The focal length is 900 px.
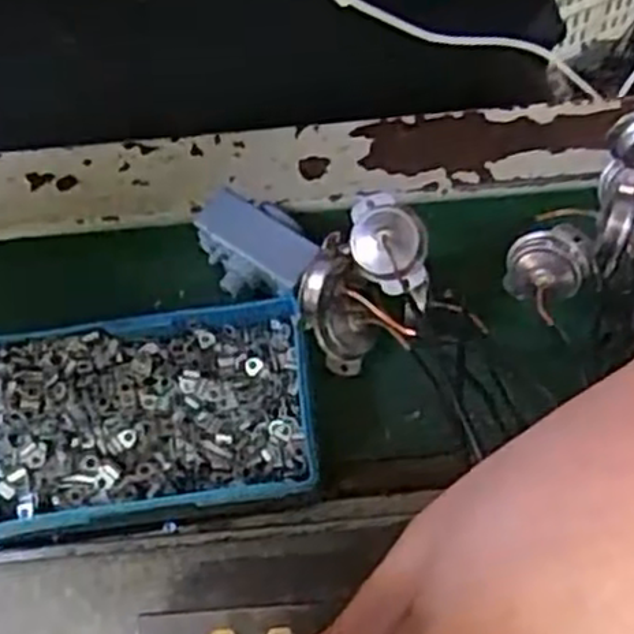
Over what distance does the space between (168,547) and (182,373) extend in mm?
65

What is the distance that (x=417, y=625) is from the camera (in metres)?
0.180

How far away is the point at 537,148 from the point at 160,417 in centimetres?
18.0

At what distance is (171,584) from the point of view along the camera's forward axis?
290 millimetres

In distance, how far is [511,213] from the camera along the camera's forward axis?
34.7cm

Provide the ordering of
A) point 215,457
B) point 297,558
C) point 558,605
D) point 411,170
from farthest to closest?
point 411,170, point 215,457, point 297,558, point 558,605

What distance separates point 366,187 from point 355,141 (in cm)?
2.2

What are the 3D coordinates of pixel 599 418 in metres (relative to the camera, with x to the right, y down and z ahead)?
(0.061, 0.022, 0.191)

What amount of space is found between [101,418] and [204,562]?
0.217 ft

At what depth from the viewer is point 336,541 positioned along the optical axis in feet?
0.952

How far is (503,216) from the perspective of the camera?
34.7cm

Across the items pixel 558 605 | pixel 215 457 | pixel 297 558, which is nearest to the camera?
pixel 558 605

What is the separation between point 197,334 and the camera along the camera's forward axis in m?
0.336

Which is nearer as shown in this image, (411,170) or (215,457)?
(215,457)

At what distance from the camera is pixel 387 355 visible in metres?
0.338

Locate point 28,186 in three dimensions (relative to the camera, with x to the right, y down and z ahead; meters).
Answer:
(-0.117, -0.053, 0.375)

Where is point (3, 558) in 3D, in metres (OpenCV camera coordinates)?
(-0.100, 0.077, 0.302)

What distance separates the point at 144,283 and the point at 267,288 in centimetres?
7.2

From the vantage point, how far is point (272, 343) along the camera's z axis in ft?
1.093

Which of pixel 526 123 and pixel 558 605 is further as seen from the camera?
pixel 526 123

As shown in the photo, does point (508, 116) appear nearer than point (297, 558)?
No

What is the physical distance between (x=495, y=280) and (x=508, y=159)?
0.167 feet

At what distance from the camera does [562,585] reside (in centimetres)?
17.1
